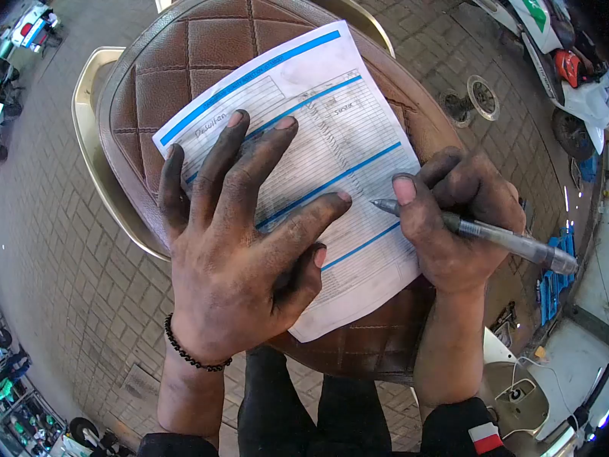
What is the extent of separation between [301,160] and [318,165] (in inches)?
0.44

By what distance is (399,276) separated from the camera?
0.597 feet

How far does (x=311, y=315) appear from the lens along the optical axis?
0.181 m

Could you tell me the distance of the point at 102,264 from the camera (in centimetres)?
96.9

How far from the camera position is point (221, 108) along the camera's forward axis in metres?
0.130

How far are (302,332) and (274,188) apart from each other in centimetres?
12.3

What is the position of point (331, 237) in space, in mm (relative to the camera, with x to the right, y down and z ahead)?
(18, 6, 160)

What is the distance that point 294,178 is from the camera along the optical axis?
14.6 centimetres

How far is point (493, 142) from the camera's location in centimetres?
93.9

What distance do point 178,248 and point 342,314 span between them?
137 mm

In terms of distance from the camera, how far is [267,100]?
0.131 m

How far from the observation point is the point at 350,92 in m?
0.134

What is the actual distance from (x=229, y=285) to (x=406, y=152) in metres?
0.142

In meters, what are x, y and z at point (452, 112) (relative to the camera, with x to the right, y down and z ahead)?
(0.735, -0.578, 0.894)

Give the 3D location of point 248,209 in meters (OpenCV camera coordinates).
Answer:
(-0.029, -0.010, 0.122)

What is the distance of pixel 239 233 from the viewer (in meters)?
0.124
